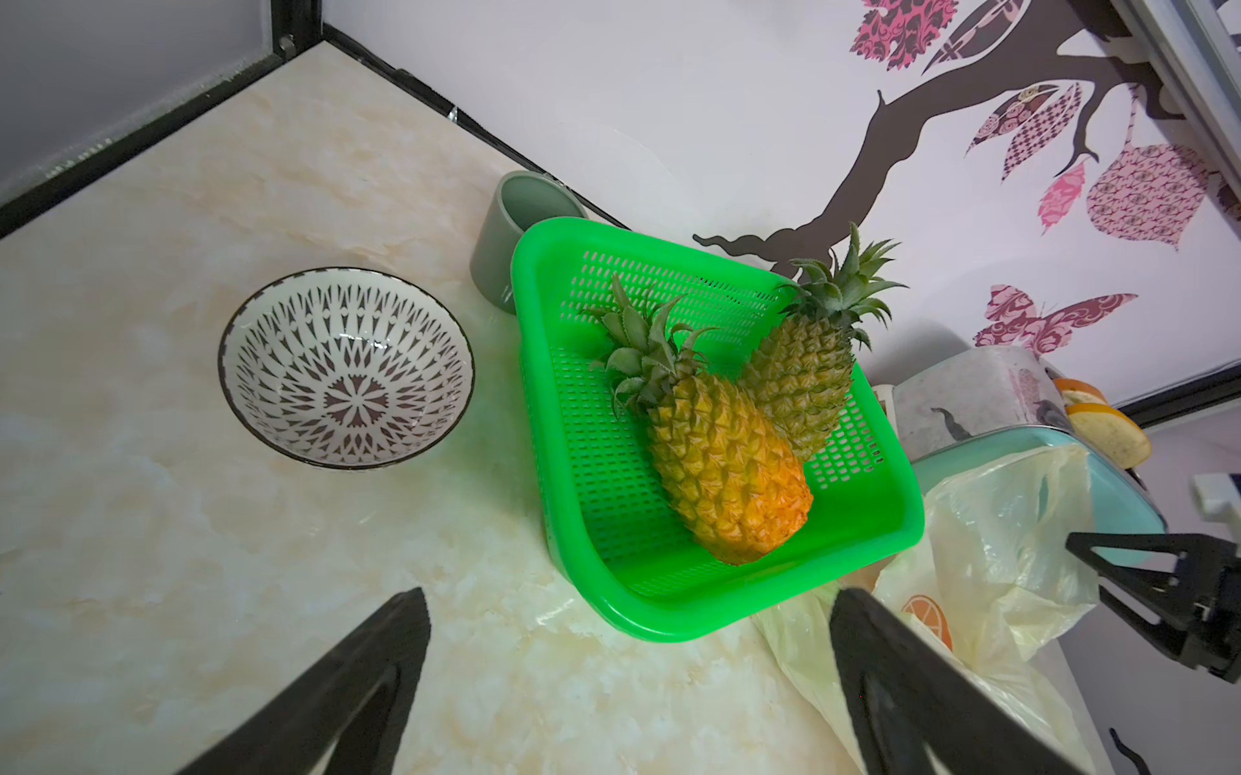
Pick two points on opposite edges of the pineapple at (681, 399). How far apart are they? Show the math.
Physical size ≈ 21.0 cm
Opposite edges: (615, 299), (777, 546)
Size in the image = √((777 - 615)² + (546 - 299)²) = 295 px
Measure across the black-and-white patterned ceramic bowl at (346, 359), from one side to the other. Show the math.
Physical size ≈ 10.5 cm
Opposite edges: (346, 268), (346, 468)
Size in the image = 468 - 268 = 200 px
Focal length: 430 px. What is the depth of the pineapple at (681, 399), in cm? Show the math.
Distance = focal length × physical size / size in the image = 430 × 21.0 / 295 = 30.6 cm
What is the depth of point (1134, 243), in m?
0.522
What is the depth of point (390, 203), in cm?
35.7
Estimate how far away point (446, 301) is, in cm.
34.0
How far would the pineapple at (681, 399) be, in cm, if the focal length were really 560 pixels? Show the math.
Distance = focal length × physical size / size in the image = 560 × 21.0 / 295 = 39.9 cm
